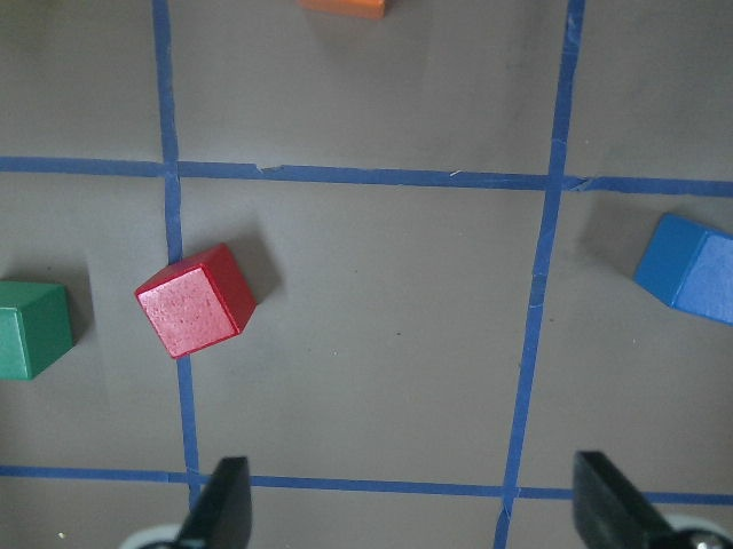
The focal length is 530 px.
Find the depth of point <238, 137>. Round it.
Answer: 33 centimeters
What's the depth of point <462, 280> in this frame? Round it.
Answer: 36 centimeters
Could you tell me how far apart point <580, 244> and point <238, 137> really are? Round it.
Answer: 23 centimeters
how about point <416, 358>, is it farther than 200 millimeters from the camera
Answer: yes
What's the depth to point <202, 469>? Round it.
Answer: 41 centimeters
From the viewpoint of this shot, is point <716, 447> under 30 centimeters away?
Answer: no
